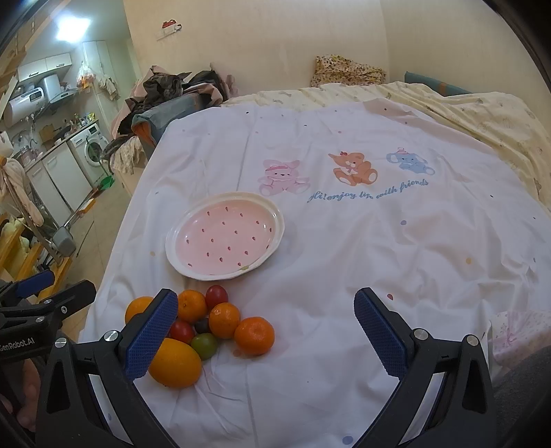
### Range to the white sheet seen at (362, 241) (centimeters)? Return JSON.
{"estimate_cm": 29.8}

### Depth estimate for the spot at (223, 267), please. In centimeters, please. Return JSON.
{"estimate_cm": 30.8}

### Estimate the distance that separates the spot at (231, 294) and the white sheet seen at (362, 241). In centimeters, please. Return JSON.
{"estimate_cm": 20.0}

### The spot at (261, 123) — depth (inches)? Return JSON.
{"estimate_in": 26.3}

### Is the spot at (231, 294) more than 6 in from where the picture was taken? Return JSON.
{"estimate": true}

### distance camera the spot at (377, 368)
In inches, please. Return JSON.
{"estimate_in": 6.3}

